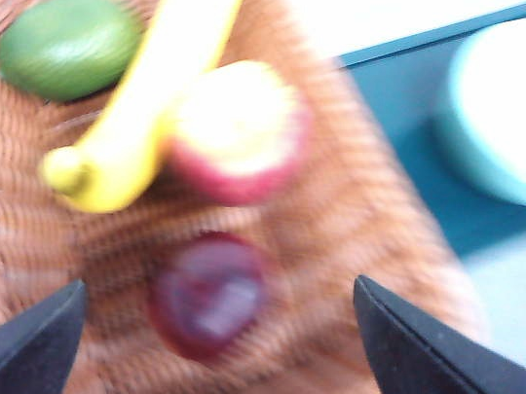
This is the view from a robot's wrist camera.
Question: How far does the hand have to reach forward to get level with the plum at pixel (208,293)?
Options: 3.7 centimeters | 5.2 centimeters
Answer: 5.2 centimeters

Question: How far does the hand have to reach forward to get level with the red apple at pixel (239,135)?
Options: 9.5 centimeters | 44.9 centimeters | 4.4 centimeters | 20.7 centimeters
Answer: 9.5 centimeters

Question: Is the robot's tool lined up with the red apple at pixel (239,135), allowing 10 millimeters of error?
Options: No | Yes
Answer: No

